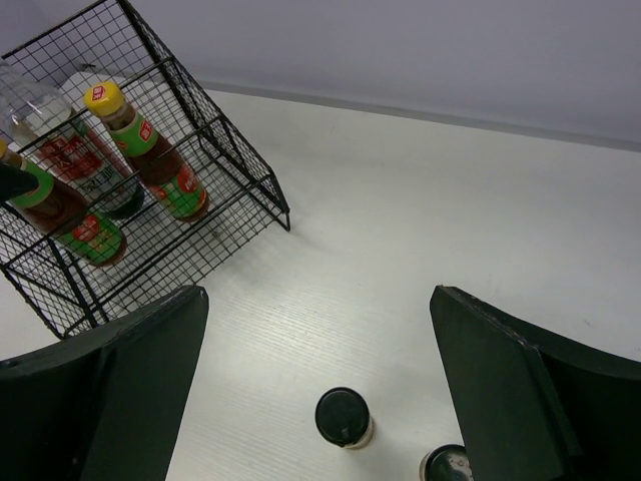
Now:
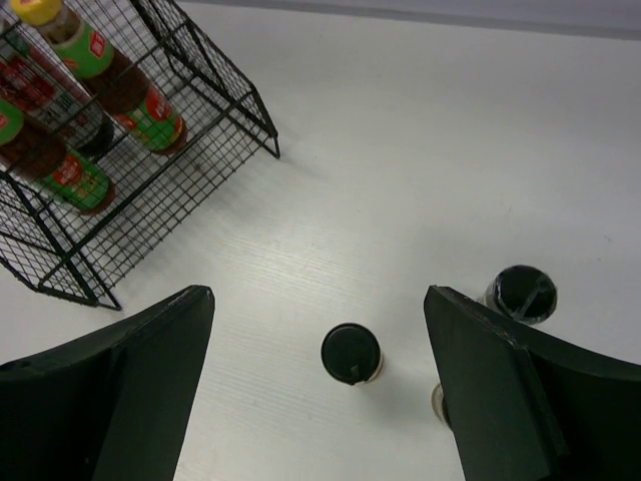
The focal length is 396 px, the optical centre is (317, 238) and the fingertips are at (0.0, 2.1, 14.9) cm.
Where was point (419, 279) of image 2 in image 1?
[412, 352]
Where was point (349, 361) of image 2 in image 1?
[340, 423]
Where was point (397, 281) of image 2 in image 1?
[391, 351]
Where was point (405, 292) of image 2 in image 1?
[399, 362]
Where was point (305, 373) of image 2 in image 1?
[300, 436]
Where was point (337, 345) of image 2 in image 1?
[329, 407]
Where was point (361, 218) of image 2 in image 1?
[360, 290]
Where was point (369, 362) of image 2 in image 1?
[358, 425]
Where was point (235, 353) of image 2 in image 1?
[234, 412]
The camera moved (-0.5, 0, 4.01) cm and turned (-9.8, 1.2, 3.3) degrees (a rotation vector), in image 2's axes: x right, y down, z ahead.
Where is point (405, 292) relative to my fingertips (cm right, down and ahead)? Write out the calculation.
In image 1: (399, 362)
Lens distortion: small
Without the rotation = (399, 362) rotated by (9.8, -1.2, -3.3) degrees = (392, 286)
Parallax in x = 392 − 405 = -13 px
Pixels from centre = 392 − 317 = 75 px
Depth = (focal length × move right − pixels from centre × move ahead) ÷ parallax = (396 × (-0.5) − 75 × 4.01) ÷ (-13) = (-198 − 300.75) ÷ (-13) = -498.75 ÷ (-13) = 38.4 cm
Right of the camera = (x − centre x) × depth ÷ focal length = (405 − 317) × 38.4 ÷ 396 = 8.5 cm
Down from the camera = (y − centre y) × depth ÷ focal length = (292 − 238) × 38.4 ÷ 396 = 5.2 cm
Offset = (right, down, depth) − fingertips = (8.5, 5.2, 38.4) − (0.0, 2.1, 14.9) = (8.5, 3.1, 23.5) cm
Would closing now pinch that exact spot? no
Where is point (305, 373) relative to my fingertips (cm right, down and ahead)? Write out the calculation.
In image 1: (300, 436)
Lens distortion: small, but the parallax is too slight for a reliable depth
Depth ≈ 36.7 cm
Right of the camera = (x − centre x) × depth ÷ focal length = (305 − 317) × 36.7 ÷ 396 = -1.1 cm
Down from the camera = (y − centre y) × depth ÷ focal length = (373 − 238) × 36.7 ÷ 396 = 12.5 cm
Offset = (right, down, depth) − fingertips = (-1.1, 12.5, 36.7) − (0.0, 2.1, 14.9) = (-1.1, 10.4, 21.8) cm
Would closing now pinch that exact spot? no
